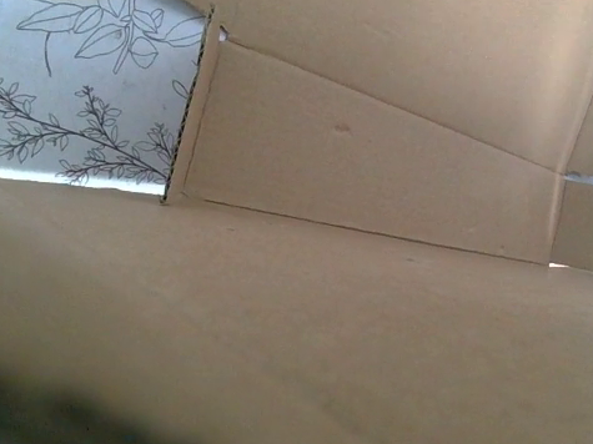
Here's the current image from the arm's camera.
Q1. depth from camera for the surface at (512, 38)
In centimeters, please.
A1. 27.4 centimeters

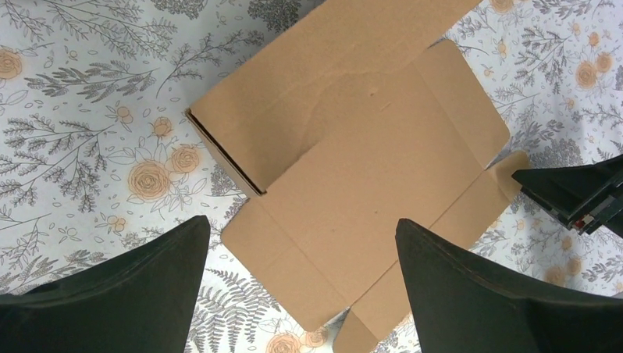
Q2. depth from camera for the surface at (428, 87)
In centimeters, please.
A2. 40.9 centimeters

